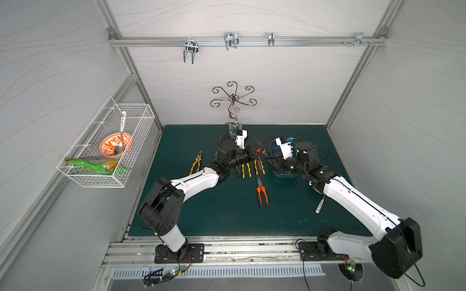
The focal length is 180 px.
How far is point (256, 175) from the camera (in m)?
0.998
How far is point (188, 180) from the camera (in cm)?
53.4
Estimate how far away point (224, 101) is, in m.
0.925
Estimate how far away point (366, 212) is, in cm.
45.2
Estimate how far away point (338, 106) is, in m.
1.130
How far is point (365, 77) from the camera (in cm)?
93.4
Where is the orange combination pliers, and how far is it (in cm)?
(260, 187), 93.1 cm
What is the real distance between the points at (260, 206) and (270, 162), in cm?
26.7
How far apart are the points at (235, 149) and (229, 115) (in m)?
0.384
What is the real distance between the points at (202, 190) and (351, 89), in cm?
100.8
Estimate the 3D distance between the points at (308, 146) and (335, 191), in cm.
16.1
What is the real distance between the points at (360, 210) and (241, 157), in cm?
42.2
